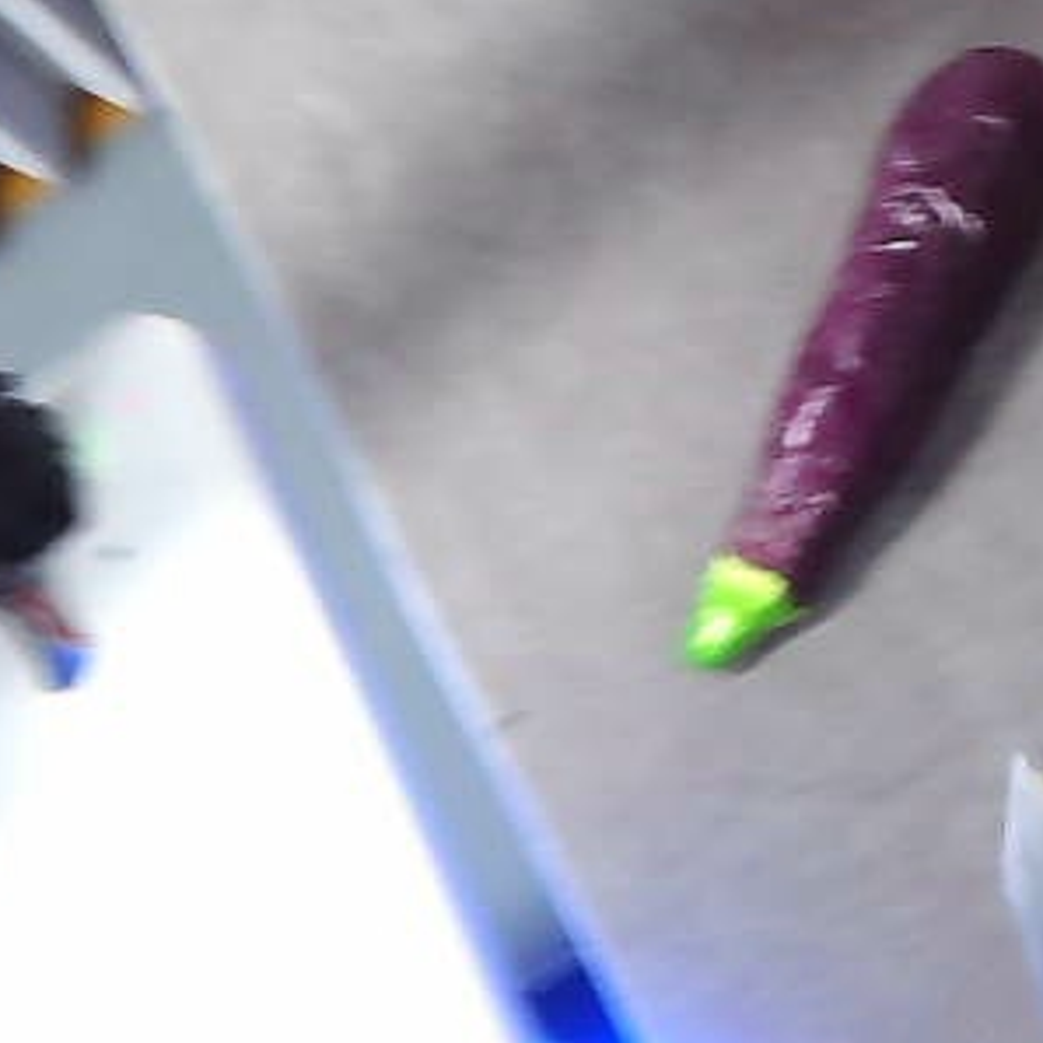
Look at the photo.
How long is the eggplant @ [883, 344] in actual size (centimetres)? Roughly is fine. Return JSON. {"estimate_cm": 15}
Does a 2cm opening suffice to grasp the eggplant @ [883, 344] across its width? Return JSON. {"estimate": false}
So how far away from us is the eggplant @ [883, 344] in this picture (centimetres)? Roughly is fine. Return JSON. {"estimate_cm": 38}
